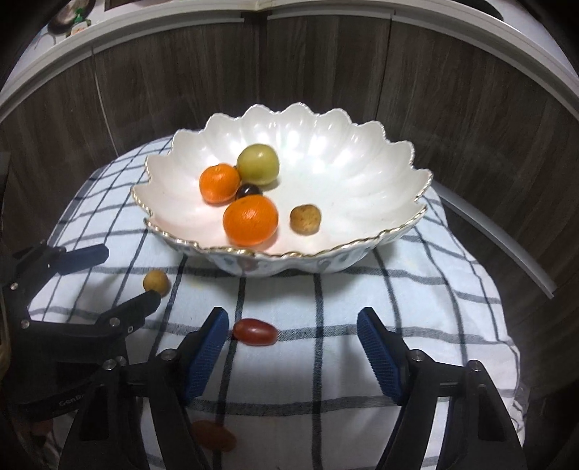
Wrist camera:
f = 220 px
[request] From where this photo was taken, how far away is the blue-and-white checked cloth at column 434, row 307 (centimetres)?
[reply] I'd estimate 16 centimetres.
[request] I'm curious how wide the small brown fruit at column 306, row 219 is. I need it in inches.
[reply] That'd be about 1 inch.
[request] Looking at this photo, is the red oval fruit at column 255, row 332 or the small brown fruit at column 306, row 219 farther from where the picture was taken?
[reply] The farther one is the small brown fruit.
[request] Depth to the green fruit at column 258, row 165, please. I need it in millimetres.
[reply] Close to 216 millimetres.
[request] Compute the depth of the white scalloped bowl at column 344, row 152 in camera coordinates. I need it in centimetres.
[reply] 27 centimetres or so.
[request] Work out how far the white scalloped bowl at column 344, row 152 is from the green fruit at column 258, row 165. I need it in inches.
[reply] roughly 5 inches
